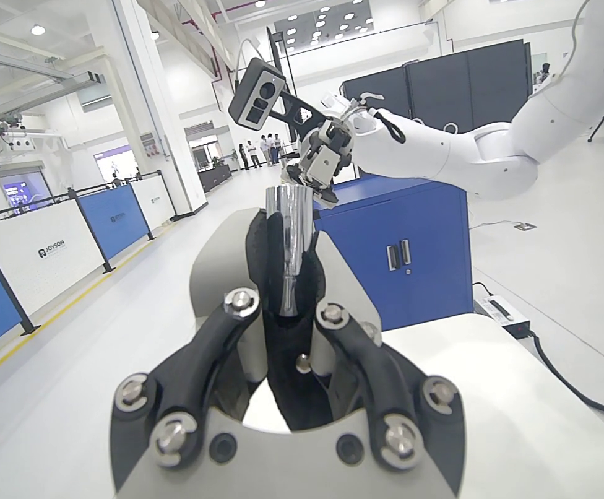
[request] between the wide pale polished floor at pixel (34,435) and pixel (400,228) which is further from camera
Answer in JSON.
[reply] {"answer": "wide pale polished floor at pixel (34,435)"}
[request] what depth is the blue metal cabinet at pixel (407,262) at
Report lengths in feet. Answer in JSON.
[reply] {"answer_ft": 4}
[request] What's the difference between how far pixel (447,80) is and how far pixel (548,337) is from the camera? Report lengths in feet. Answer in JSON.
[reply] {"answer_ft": 8}
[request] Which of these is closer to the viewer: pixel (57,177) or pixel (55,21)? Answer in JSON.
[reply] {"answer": "pixel (55,21)"}
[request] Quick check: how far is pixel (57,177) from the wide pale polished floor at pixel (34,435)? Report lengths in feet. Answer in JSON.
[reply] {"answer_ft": 19}
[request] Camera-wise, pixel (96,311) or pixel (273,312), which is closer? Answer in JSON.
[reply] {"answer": "pixel (273,312)"}
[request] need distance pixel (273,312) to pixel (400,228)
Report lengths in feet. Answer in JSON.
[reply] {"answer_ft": 4}
